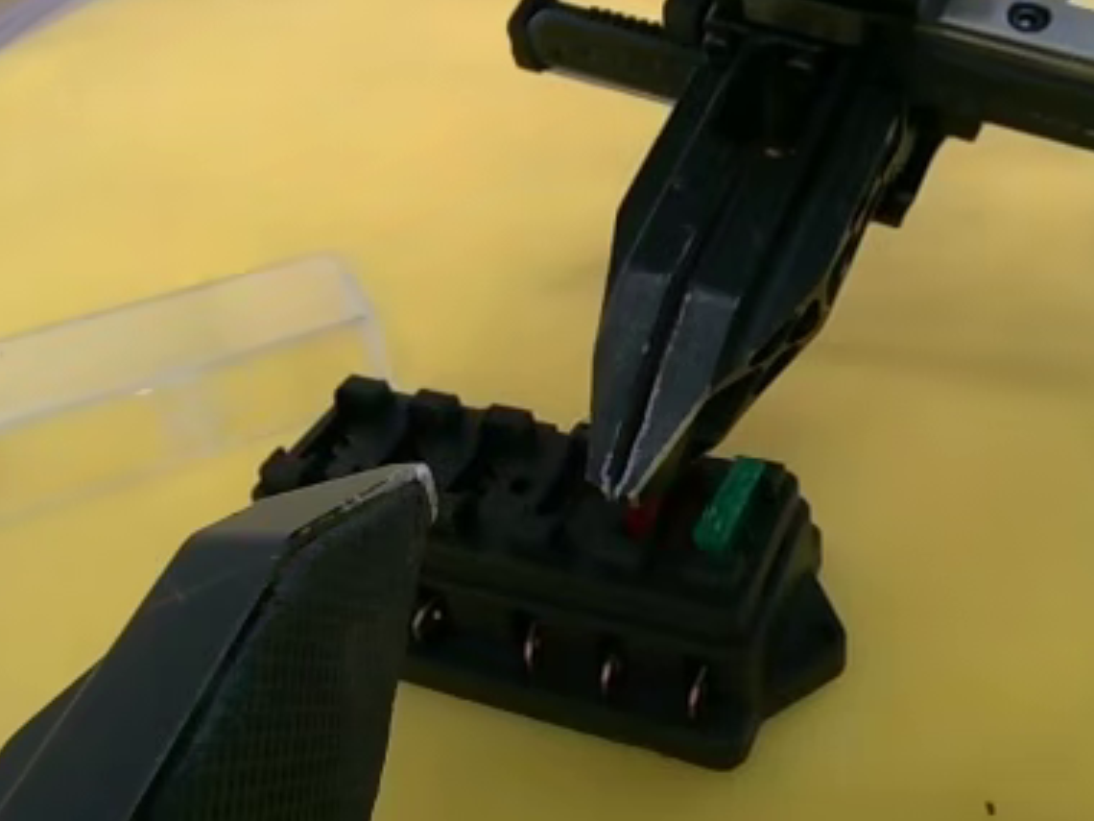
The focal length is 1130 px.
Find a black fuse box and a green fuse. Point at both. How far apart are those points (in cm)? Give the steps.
Black fuse box: pixel (660, 626), depth ≈ 16.2 cm
Green fuse: pixel (718, 528), depth ≈ 16.7 cm
Gap in the image plane ≈ 1.6 cm
Depth gap = 16.7 − 16.2 = 0.5 cm
Total distance = √(gap in the image plane² + depth gap²) = √(1.6² + 0.5²) = 1.7 cm
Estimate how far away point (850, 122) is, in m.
0.170
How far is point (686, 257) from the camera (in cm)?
16.0
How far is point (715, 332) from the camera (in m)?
0.153
